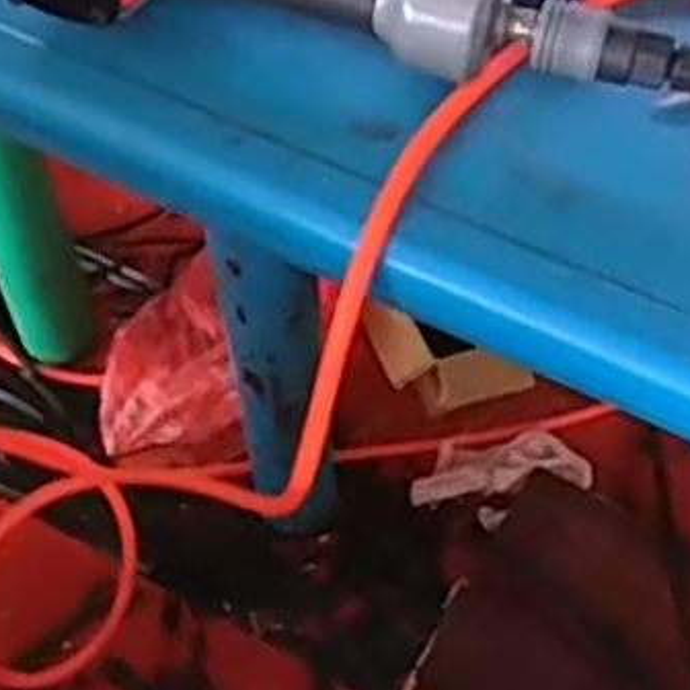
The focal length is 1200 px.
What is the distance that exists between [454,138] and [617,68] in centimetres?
7.0

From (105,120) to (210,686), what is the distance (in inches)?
19.32

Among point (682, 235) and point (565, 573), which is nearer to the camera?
point (682, 235)

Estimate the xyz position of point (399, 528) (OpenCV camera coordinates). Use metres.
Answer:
(0.043, 0.142, 0.933)

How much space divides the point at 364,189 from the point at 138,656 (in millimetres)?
506

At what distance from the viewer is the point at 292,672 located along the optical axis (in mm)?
865

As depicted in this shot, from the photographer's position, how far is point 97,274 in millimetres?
1068

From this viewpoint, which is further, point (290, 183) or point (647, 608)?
point (647, 608)

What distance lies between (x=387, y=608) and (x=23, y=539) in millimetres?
275

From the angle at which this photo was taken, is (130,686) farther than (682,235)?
Yes

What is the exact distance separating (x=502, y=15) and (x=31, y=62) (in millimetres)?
198

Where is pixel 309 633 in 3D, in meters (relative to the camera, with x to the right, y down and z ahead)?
(-0.026, 0.210, 0.883)

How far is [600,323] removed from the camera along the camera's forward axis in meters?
0.44

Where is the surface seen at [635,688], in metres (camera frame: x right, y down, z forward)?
(0.204, 0.242, 0.836)

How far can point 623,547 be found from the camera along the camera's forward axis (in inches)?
36.08

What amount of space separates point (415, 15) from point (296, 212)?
0.09m

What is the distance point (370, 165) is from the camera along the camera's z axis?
1.560 ft

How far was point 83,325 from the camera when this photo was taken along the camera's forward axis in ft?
3.33

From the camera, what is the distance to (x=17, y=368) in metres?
1.01

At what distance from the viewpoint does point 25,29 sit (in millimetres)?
517

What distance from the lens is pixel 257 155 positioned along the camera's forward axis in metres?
0.47
